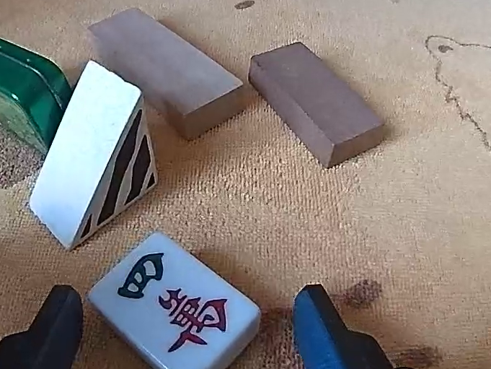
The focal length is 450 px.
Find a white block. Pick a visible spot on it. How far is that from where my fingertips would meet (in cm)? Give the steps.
Where the fingertips would meet: pixel (194, 300), depth ≈ 12.9 cm
White block: pixel (161, 299), depth ≈ 11.4 cm
Forward = object depth − fingertip depth = 11.4 − 12.9 = -1.5 cm
Right of the fingertips ≈ -0.9 cm
Down from the fingertips ≈ -0.5 cm
Distance = √(forward² + right² + down²) = √((-1.5)² + (-0.9)² + (-0.5)²) = 1.8 cm
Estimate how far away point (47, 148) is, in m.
0.164
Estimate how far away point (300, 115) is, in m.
0.166
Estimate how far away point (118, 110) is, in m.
0.138
